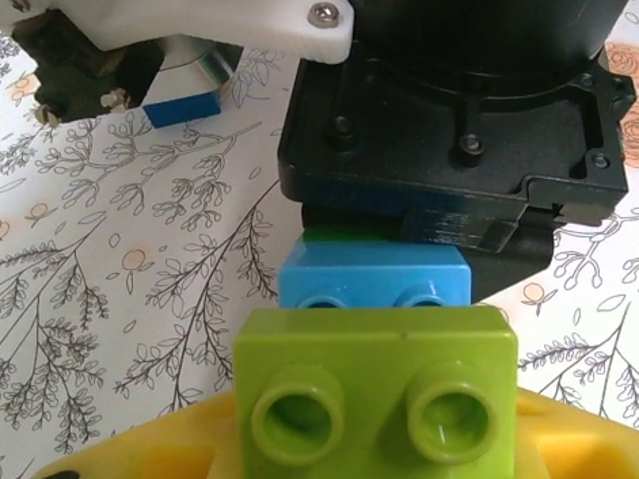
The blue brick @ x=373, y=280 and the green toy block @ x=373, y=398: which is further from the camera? the blue brick
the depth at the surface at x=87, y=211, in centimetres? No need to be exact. 23 centimetres
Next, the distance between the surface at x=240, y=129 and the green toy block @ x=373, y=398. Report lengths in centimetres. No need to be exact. 19 centimetres
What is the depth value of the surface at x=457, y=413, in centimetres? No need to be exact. 6 centimetres
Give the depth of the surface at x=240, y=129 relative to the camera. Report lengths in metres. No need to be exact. 0.24 metres
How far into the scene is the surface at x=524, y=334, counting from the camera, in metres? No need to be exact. 0.17 metres
